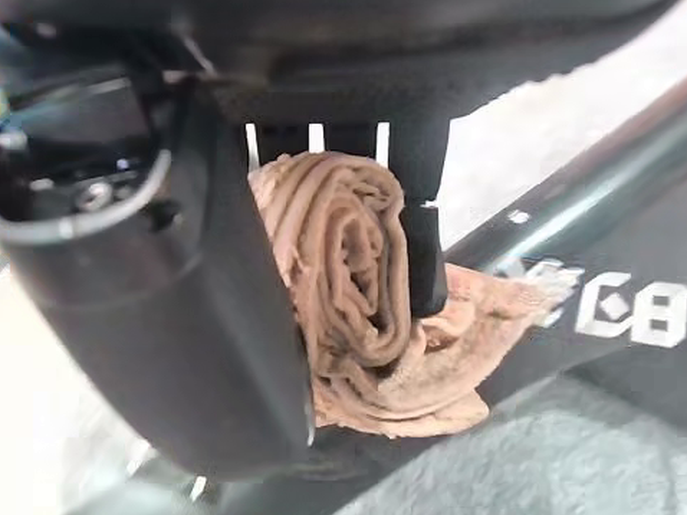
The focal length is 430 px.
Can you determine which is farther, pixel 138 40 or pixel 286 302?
pixel 286 302

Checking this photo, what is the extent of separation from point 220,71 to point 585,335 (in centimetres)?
12.2

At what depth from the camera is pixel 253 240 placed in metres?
0.070

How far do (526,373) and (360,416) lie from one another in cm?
5.4

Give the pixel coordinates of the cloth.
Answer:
(354,294)

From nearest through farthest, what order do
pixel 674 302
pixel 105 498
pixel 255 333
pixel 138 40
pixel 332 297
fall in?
pixel 138 40 → pixel 255 333 → pixel 332 297 → pixel 674 302 → pixel 105 498

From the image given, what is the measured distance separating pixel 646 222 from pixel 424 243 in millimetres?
101

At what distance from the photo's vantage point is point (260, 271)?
73 mm

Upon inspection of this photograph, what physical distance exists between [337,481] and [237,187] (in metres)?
0.126

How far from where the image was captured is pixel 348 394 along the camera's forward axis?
0.354 ft

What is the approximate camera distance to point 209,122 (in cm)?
6.0

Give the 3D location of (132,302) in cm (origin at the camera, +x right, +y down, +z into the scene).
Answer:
(-2.9, 0.6, 5.8)

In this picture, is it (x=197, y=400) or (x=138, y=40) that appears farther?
(x=197, y=400)

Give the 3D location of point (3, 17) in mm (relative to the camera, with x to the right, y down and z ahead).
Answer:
(-39, -28, 47)

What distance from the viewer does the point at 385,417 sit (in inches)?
4.36

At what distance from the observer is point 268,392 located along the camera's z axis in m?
0.080

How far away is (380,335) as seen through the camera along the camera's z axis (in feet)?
0.347

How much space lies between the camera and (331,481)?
156 millimetres
